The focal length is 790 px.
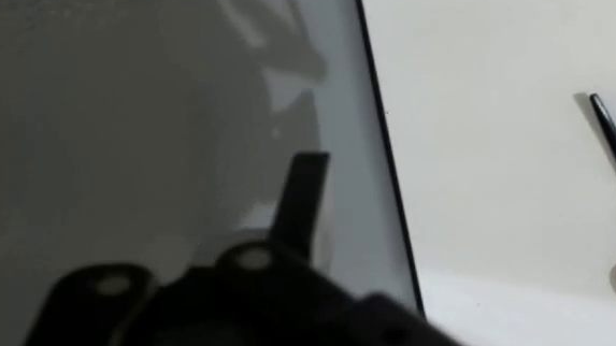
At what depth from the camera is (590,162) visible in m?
0.383

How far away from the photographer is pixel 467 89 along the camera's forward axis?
0.404 metres

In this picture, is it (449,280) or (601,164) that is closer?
(601,164)

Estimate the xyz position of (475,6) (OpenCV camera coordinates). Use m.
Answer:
(0.083, -0.083, 0.381)

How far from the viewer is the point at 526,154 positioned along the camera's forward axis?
0.401 metres

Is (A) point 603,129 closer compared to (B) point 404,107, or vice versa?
(A) point 603,129

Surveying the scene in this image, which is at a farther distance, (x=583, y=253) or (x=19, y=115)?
(x=583, y=253)

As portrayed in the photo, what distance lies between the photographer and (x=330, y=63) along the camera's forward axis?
16.01 inches

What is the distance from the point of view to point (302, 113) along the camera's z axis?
15.45 inches

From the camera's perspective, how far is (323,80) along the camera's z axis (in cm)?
40.3

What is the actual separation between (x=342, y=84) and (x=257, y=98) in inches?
2.59

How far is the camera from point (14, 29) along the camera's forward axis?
0.268 meters

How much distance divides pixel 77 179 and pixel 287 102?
119 mm

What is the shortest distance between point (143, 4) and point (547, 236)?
241 millimetres

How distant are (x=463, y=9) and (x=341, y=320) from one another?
314 millimetres

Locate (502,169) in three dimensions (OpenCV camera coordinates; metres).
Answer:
(0.104, -0.002, 0.413)

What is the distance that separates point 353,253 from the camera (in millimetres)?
438

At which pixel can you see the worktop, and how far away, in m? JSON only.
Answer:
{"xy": [473, 140], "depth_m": 0.415}
